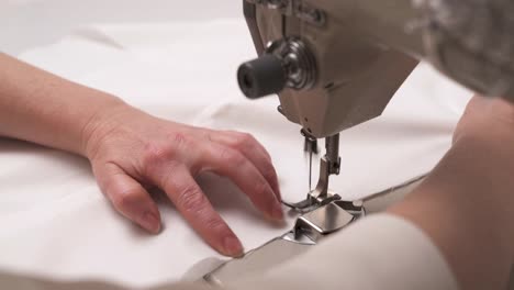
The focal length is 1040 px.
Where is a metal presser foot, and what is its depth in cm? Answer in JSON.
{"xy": [324, 175], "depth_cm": 65.9}
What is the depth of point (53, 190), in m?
0.689
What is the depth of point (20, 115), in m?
0.719
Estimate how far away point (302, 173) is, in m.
0.712
